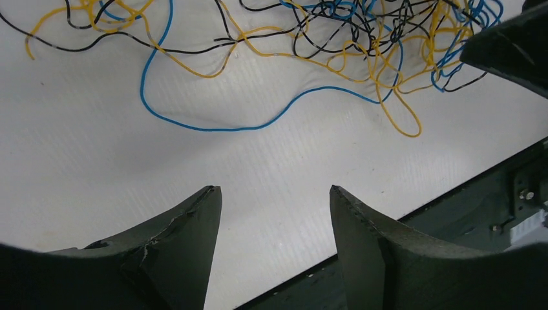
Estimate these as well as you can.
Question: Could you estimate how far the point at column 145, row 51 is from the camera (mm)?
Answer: 190 mm

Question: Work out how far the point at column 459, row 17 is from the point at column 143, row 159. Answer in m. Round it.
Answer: 0.29 m

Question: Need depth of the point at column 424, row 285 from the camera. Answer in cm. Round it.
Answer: 5 cm

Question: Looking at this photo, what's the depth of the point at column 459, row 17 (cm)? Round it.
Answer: 25 cm

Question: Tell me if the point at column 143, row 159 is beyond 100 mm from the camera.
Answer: yes

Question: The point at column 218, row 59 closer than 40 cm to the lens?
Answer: yes

